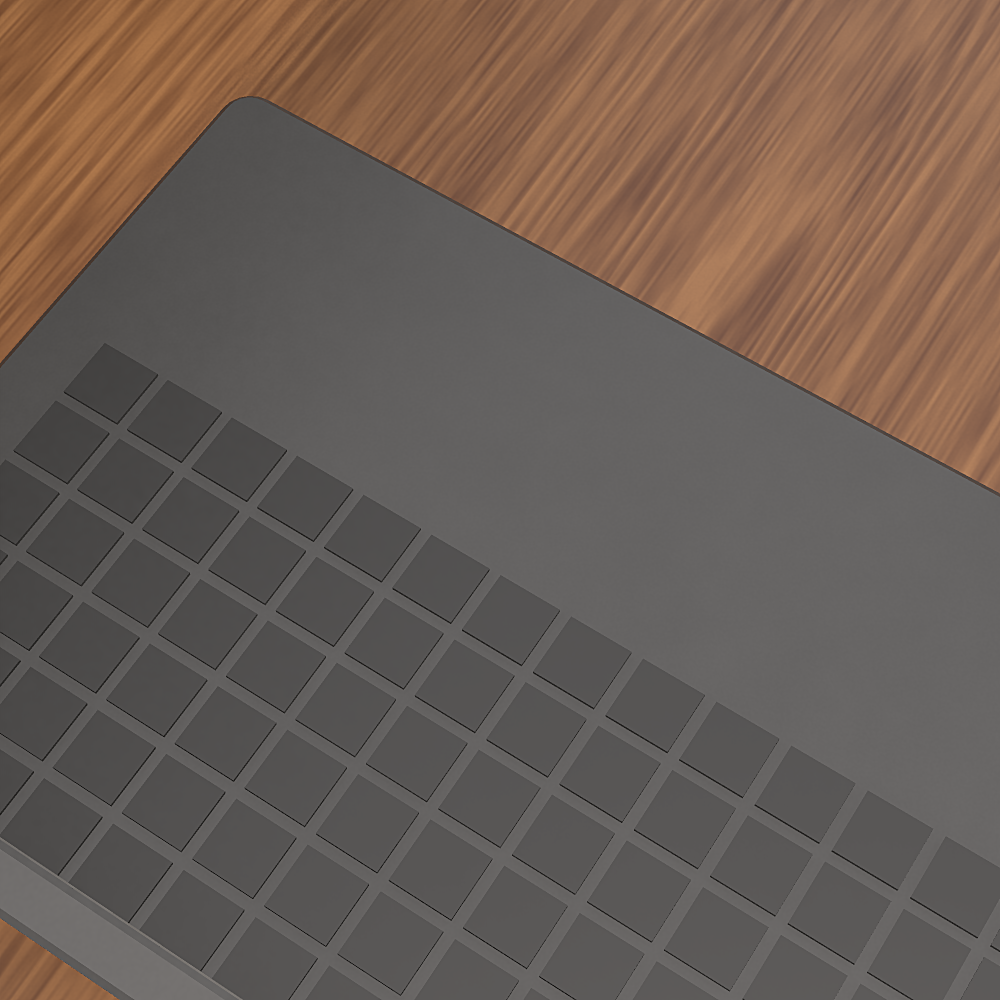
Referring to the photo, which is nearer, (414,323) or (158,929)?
(158,929)

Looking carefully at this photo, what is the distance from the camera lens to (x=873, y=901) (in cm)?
45.7

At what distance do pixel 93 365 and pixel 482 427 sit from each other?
9.5cm

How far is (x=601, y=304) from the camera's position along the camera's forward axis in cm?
52.7

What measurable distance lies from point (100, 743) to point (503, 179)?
0.600 feet

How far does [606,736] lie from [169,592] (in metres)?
0.105

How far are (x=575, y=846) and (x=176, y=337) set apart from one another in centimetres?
16.0

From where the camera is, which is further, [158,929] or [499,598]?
[499,598]

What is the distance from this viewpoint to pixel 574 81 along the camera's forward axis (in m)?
0.572

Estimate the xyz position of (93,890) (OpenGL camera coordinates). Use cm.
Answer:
(-8.6, -8.3, -45.9)

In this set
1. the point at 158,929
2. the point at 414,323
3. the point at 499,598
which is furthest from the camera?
the point at 414,323

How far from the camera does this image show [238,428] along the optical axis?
20.09 inches

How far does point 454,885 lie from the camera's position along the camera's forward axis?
1.507 feet

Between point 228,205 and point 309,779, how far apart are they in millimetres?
154

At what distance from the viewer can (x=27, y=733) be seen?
476 millimetres

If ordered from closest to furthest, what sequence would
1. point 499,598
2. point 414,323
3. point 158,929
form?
point 158,929 → point 499,598 → point 414,323

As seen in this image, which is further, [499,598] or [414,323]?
[414,323]

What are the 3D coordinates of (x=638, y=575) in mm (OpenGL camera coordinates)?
(32, -17, -493)

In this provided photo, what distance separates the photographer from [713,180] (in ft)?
1.829

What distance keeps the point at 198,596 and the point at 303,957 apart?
8.8 centimetres

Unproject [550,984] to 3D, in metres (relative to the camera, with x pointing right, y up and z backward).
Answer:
(0.011, -0.101, -0.451)

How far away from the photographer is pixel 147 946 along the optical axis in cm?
27.0

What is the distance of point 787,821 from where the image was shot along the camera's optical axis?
46.5 centimetres
